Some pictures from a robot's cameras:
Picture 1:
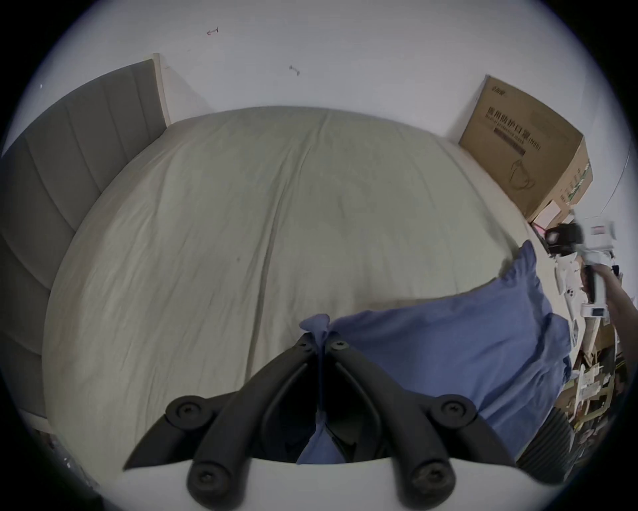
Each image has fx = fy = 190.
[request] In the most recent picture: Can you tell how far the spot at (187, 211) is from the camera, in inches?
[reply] 10 inches
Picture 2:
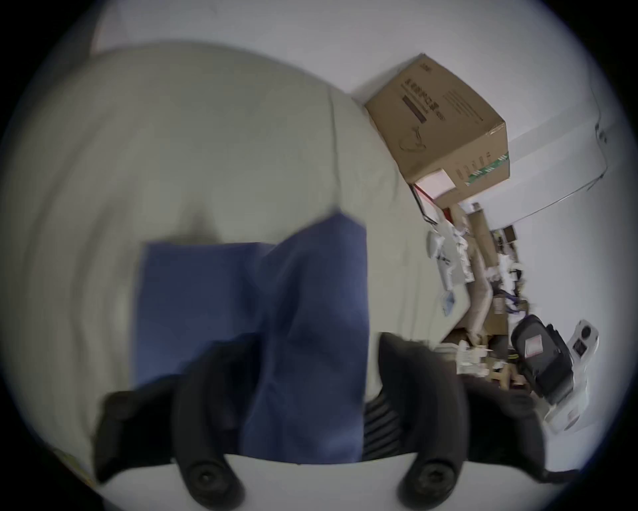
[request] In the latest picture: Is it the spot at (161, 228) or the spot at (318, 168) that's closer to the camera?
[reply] the spot at (161, 228)
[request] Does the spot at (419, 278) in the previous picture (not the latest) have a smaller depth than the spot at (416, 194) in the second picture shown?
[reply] yes
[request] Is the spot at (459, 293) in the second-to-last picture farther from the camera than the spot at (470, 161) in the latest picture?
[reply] no
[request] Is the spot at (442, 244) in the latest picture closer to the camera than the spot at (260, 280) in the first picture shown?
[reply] no
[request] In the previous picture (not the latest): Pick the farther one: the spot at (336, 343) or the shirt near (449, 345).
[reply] the shirt near (449, 345)
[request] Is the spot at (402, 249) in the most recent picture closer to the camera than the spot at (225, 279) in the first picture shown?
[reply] no
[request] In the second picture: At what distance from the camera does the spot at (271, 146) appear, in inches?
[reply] 12 inches
